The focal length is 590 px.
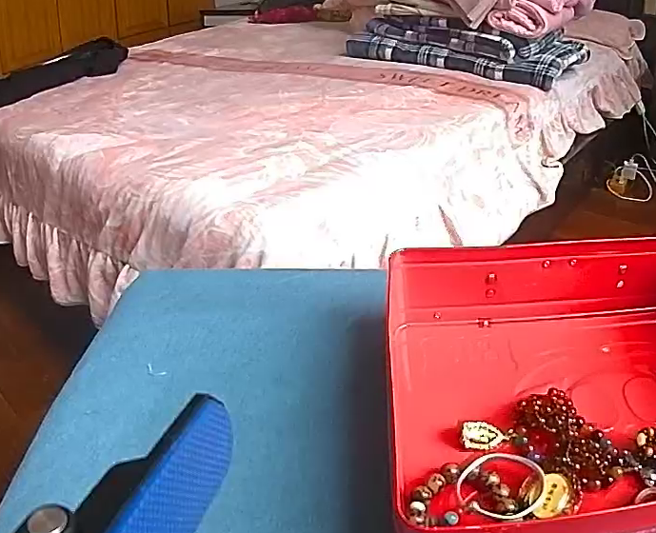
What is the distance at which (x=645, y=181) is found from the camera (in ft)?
5.838

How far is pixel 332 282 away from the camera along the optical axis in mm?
505

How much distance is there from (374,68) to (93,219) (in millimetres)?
807

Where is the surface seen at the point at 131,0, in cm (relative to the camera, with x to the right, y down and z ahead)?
(-124.6, -152.3, 311.5)

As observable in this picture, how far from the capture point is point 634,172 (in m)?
1.759

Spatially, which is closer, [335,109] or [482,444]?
[482,444]

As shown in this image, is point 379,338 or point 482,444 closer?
point 482,444

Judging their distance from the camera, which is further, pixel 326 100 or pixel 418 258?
pixel 326 100

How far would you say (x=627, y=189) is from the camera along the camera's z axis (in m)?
1.760

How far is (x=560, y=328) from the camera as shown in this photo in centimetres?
40.9

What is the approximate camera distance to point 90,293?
3.229ft

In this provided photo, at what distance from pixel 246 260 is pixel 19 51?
2.749m

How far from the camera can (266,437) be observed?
358 mm

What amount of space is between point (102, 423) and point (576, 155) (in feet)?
4.757

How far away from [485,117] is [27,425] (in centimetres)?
121.8

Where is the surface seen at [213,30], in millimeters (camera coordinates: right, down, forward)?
(-515, -957, 2288)

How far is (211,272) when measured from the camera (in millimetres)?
541

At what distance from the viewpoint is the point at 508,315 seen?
0.424 metres

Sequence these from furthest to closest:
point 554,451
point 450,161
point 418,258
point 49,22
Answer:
point 49,22
point 450,161
point 418,258
point 554,451

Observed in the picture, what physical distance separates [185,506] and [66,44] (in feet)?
11.164

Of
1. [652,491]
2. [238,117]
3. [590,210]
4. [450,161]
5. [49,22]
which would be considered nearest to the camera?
[652,491]

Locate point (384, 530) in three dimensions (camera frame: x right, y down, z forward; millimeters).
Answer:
(24, 140, 290)

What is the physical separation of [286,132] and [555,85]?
2.455 ft
